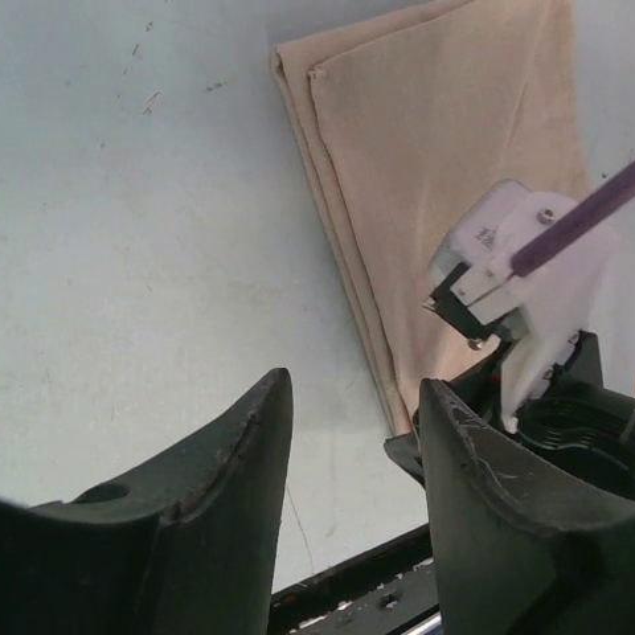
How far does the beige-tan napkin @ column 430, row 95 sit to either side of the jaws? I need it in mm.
Probably 45 millimetres right.
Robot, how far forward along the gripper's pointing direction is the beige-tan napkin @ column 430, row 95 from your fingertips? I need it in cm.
23.1 centimetres along the approach axis.
